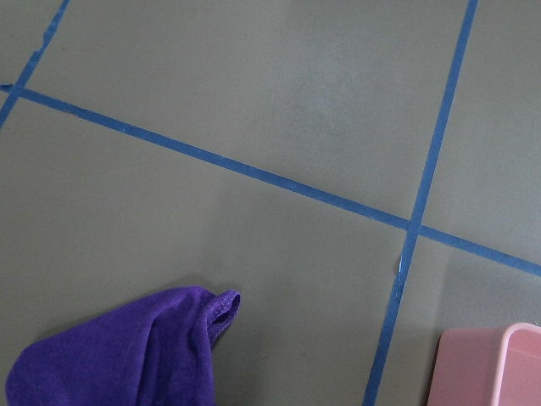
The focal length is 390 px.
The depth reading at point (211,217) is 14.0 inches.
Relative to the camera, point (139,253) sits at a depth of 13.7 inches.
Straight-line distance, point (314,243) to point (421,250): 3.9 inches.
